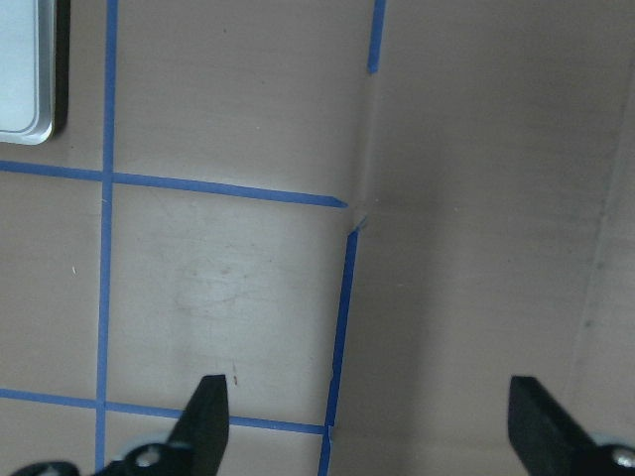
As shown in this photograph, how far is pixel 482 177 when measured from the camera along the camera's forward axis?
1.435ft

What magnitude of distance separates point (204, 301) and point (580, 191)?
38.1 centimetres

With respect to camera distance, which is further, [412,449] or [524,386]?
[412,449]

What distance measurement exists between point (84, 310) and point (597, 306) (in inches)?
20.13

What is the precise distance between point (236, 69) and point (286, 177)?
10.7cm

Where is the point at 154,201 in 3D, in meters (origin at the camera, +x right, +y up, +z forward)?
(-0.160, 0.034, 0.440)

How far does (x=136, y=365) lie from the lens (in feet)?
1.524

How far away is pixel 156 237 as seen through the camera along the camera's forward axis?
0.445 meters

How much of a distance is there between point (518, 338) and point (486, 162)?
180 mm

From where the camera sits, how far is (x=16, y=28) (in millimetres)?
410

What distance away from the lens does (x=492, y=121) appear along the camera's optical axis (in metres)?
0.430

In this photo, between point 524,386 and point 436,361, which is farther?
point 436,361

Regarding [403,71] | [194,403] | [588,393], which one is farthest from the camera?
[588,393]

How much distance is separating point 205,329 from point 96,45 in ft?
0.938

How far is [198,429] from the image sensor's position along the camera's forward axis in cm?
11.7

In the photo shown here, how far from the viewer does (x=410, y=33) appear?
0.417 m

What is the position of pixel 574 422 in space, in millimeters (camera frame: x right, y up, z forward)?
(64, -47, 116)

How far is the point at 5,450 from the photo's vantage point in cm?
47.6

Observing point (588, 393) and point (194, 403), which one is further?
point (588, 393)

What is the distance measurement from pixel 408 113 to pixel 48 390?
0.454 m

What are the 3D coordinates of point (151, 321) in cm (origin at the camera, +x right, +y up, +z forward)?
(-17.0, -8.4, 45.7)

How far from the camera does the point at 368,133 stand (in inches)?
16.95

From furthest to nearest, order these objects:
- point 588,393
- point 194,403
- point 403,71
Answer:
1. point 588,393
2. point 403,71
3. point 194,403
